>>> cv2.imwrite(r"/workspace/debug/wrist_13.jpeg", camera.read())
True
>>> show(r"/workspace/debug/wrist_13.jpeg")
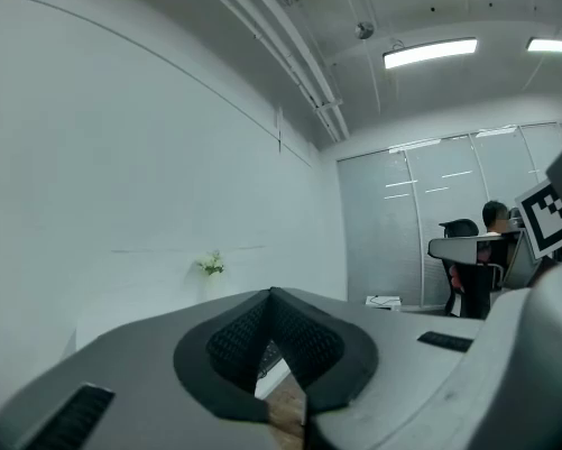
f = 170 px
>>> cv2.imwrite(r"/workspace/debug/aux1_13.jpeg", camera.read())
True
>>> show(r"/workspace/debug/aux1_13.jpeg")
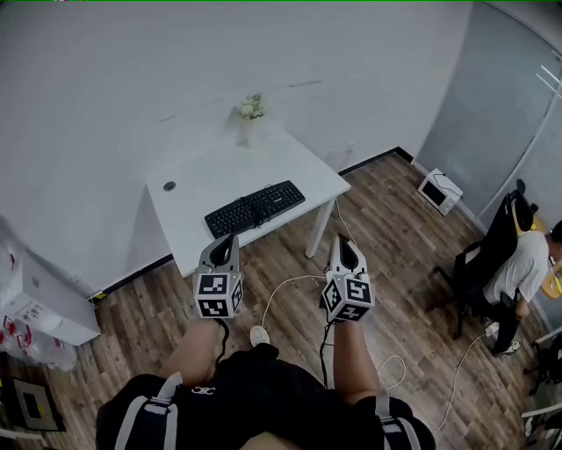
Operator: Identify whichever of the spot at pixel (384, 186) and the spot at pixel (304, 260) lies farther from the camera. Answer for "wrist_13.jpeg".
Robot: spot at pixel (384, 186)
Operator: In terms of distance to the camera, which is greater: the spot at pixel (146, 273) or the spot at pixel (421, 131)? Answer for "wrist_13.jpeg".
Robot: spot at pixel (421, 131)
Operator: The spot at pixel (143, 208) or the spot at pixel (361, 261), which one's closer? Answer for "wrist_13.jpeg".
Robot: spot at pixel (143, 208)
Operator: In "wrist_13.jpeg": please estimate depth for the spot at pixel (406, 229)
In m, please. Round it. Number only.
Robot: 2.2
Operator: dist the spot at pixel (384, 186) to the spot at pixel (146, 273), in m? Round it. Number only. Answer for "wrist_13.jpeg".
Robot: 2.9
